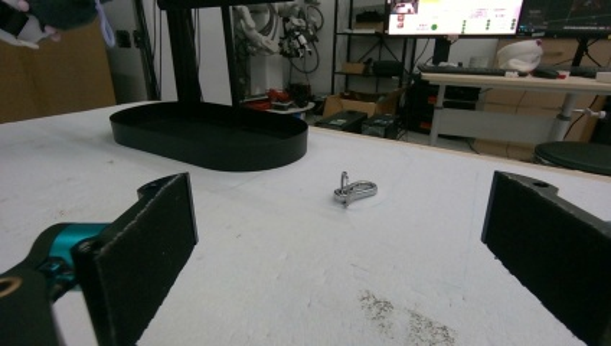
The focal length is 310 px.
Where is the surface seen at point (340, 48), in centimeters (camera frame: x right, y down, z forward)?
(36.9, -130.2, 328.1)

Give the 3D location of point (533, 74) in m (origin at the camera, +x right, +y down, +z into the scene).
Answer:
(0.960, -0.413, 1.306)

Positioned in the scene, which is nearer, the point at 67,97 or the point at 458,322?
the point at 458,322

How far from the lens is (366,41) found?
3131 mm

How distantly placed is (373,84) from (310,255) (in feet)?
10.07

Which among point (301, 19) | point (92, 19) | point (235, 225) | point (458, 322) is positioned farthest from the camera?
point (301, 19)

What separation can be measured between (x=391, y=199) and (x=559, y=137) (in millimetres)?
1676

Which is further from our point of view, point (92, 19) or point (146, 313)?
point (92, 19)

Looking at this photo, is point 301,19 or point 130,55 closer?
point 130,55

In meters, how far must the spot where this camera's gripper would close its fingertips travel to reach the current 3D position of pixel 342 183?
0.17

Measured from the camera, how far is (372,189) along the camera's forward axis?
0.29 m

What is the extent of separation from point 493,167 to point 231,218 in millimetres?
297

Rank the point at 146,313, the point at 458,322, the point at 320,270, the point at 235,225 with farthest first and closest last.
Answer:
the point at 235,225 > the point at 320,270 > the point at 458,322 > the point at 146,313

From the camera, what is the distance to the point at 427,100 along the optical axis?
2.63 metres

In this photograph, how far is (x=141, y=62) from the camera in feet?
6.79

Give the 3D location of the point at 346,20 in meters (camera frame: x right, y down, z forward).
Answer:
(0.411, -1.520, 3.132)

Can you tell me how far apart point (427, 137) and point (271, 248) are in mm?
2639

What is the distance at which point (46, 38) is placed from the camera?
0.33 m

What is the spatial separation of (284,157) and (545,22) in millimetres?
1647

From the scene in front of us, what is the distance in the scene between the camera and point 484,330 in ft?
0.51

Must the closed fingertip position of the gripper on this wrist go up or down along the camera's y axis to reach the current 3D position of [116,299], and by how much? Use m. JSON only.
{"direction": "down", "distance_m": 0.016}

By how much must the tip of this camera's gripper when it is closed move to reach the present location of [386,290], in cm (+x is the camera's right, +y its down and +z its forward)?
(3.8, 6.1, 6.7)

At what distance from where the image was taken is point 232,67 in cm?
44.6

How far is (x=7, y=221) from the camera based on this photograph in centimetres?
24.0

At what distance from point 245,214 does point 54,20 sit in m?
0.29

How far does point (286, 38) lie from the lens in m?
2.84

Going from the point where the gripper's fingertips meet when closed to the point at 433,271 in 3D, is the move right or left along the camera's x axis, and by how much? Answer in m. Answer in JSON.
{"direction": "right", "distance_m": 0.071}
